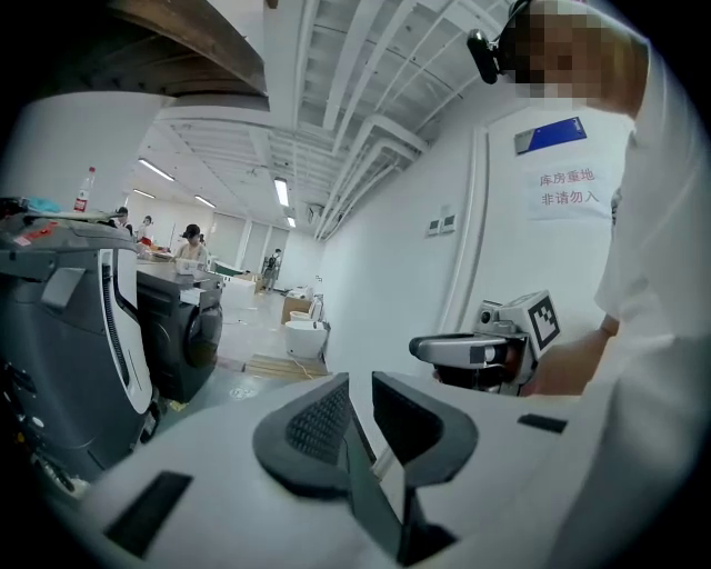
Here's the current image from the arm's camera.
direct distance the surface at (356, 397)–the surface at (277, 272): 190.6 inches
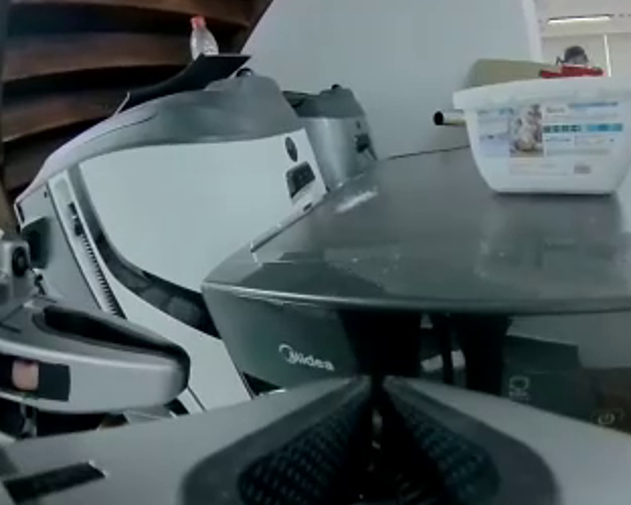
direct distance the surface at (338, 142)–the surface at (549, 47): 193.9 inches
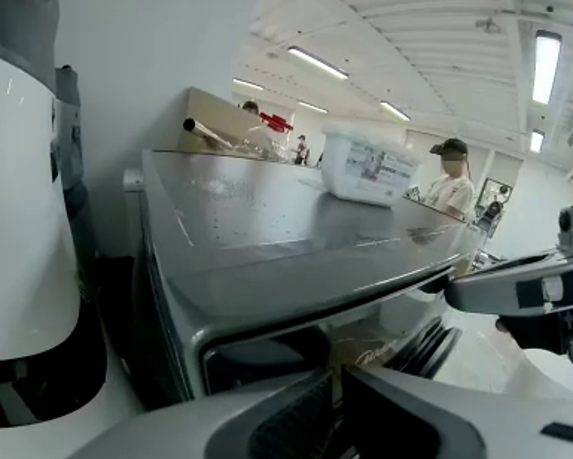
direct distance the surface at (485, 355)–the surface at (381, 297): 90.3 inches
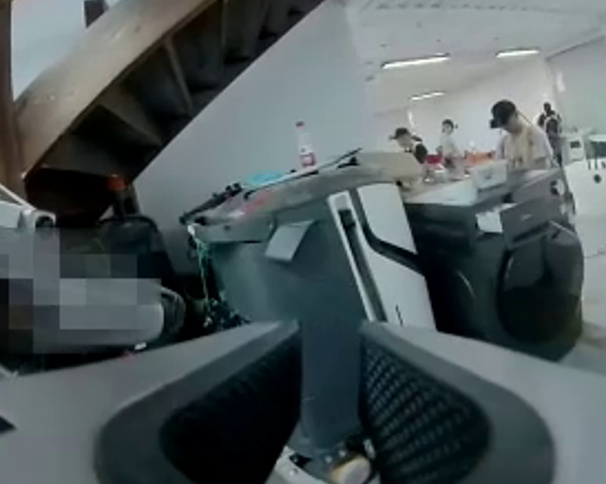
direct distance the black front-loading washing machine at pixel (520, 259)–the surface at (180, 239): 71.7 inches
